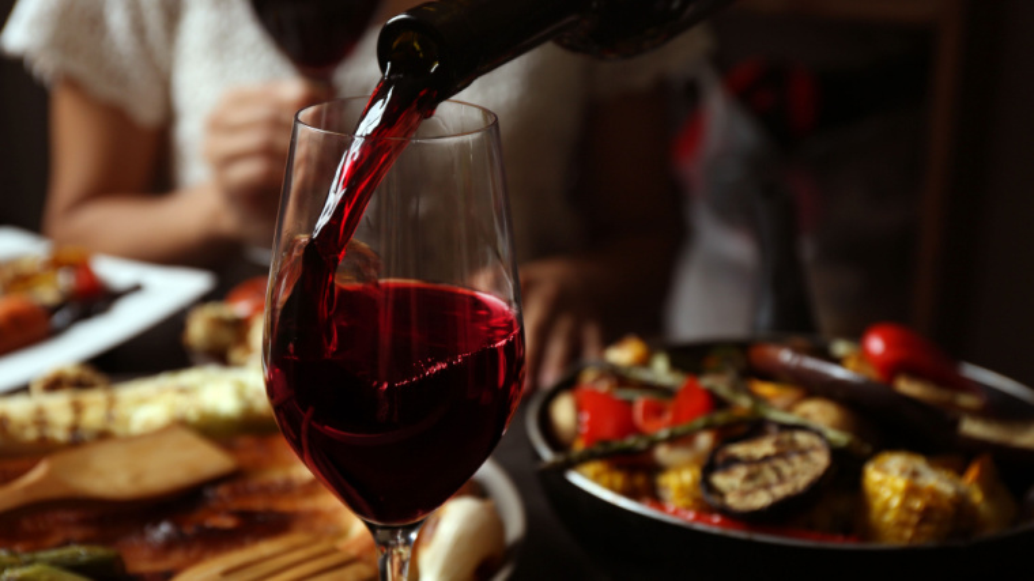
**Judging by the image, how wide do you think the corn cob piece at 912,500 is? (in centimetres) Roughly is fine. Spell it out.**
four centimetres

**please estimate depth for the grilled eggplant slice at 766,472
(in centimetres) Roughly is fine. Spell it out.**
seventy-one centimetres

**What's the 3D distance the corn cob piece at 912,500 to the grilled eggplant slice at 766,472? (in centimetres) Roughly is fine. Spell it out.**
seven centimetres

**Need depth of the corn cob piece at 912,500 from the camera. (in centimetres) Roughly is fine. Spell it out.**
sixty-nine centimetres

